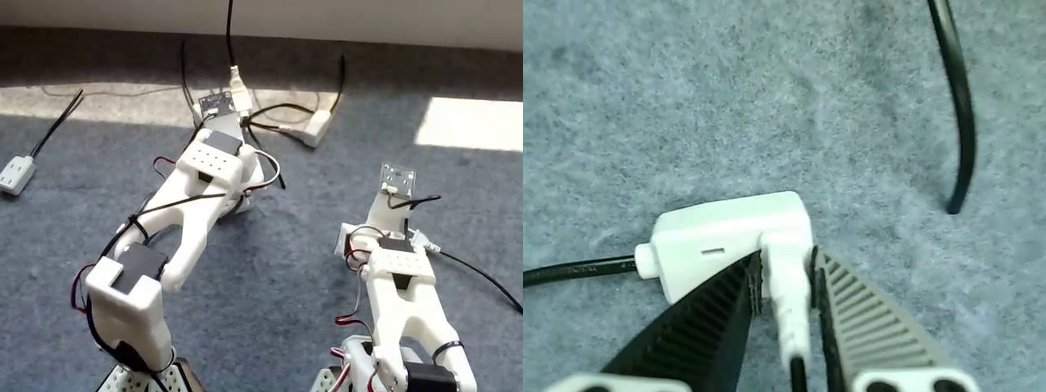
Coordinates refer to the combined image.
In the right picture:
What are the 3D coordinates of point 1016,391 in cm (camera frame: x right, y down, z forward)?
(9.6, 8.1, 16.7)

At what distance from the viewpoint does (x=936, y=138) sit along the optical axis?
0.434ft

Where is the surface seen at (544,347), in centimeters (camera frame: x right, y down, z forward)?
(-8.7, 5.5, 14.6)

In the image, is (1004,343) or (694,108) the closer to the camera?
(694,108)

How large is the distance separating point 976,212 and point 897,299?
42mm

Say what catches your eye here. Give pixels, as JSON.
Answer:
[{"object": "white outlet block", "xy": [723, 241]}, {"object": "white plug", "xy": [787, 297]}]

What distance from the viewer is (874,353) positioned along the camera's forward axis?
0.278 feet

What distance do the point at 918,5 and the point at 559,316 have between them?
0.155m

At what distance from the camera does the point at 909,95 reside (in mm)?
128

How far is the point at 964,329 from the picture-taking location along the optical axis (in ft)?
0.511

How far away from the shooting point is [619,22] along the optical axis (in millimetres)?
116

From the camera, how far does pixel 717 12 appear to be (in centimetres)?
11.7

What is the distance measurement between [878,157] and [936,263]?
0.046 m

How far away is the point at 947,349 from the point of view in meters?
0.158

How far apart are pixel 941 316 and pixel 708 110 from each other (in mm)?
113

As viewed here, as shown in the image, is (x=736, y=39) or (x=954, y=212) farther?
(x=954, y=212)

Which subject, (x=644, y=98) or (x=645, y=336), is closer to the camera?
(x=645, y=336)

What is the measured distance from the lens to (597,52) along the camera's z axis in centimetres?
11.8
